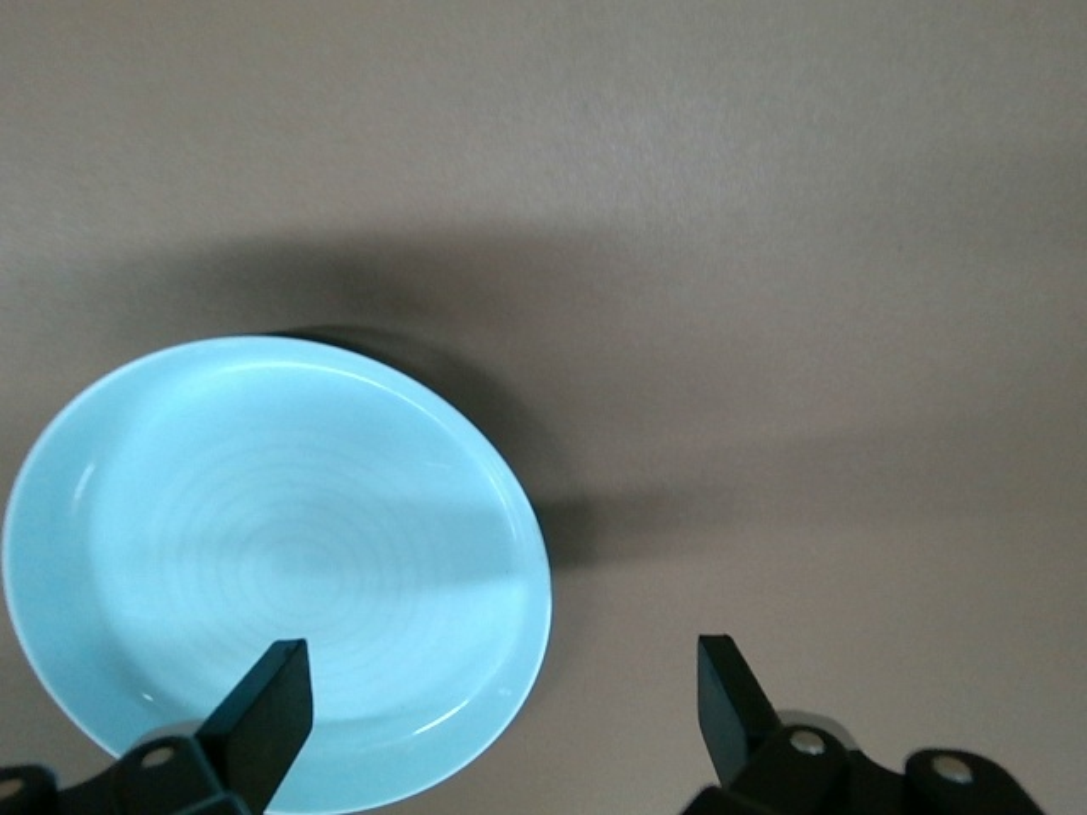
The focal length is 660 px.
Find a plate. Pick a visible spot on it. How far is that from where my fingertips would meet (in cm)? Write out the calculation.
Where the fingertips would meet: at (504, 649), depth ≈ 16.4 cm
Plate: at (270, 550), depth ≈ 24.5 cm
Ahead = object depth - fingertip depth = 24.5 - 16.4 = 8.1 cm
Right of the fingertips ≈ -9.3 cm
Down from the fingertips ≈ -0.7 cm
Total distance = sqrt(ahead^2 + right^2 + down^2) = sqrt(8.1^2 + (-9.3)^2 + (-0.7)^2) = 12.4 cm
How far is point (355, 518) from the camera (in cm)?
24.2
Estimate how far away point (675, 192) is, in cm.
21.5
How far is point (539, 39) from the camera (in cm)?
20.2
